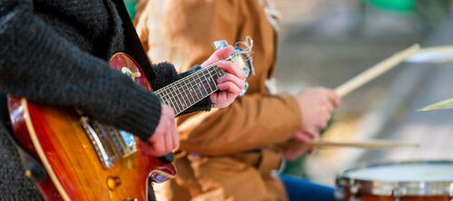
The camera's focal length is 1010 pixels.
In this image, which is closer: pixel 266,159 or pixel 82,14?
Answer:
Pixel 82,14
how far is pixel 274,136 from the drumstick at 349,143 in real life
Answer:
0.29m
I'd like the distance from the camera to the drumstick at 349,143.
Answer:
2.28m
